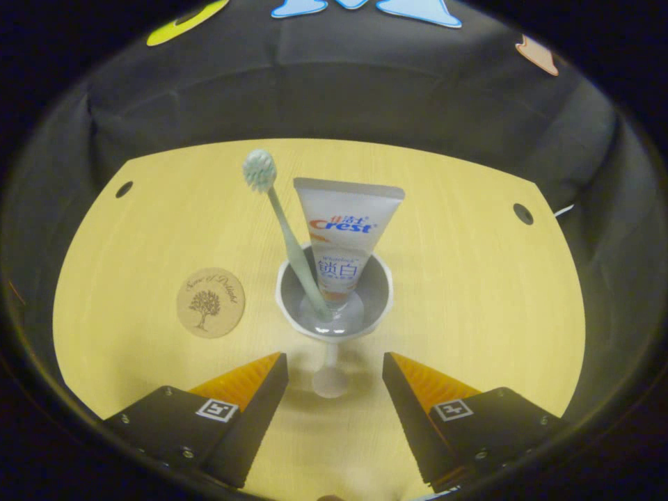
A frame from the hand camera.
| Euclidean distance the coaster @ (x=210, y=302) to the cup @ (x=335, y=306) | 14.4 cm |
| direct distance the point at (x=331, y=416)–the point at (x=424, y=347) | 12.7 cm |
| the point at (x=424, y=347) depth from viewpoint | 19.9 cm |
| proximity winner the point at (x=482, y=176) vs the cup @ (x=335, y=306) | The cup @ (x=335, y=306) |
| the coaster @ (x=210, y=302) camera depth | 21.9 cm |
